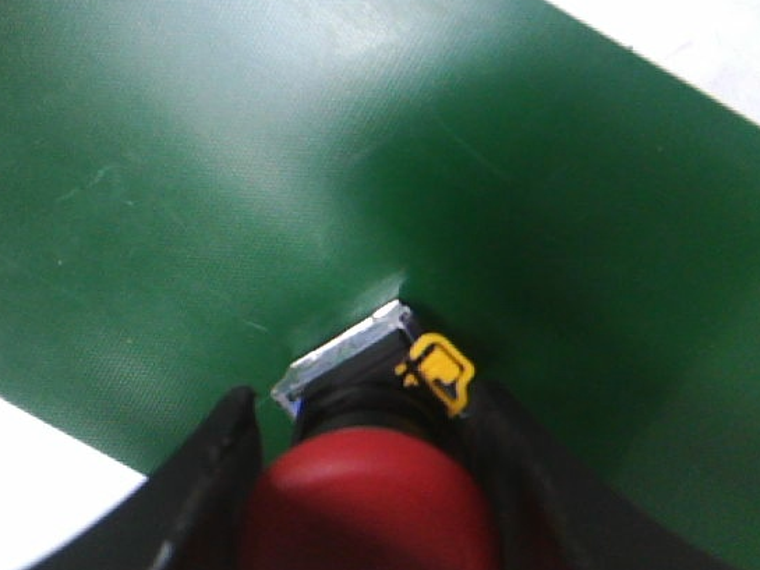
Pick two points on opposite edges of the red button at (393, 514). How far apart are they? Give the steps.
Actual size ≈ 3.3 cm
Edge pixels: (246, 514), (490, 514)
Size in pixels = 490 - 246 = 244 px
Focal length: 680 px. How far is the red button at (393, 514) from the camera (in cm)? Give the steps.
Depth = focal length × actual size / size in pixels = 680 × 3.3 / 244 = 9.2 cm
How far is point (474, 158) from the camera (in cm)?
15.8
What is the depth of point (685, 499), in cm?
17.1
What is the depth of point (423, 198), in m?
0.161
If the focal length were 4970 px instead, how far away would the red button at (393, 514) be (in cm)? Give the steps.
Depth = focal length × actual size / size in pixels = 4970 × 3.3 / 244 = 67.2 cm
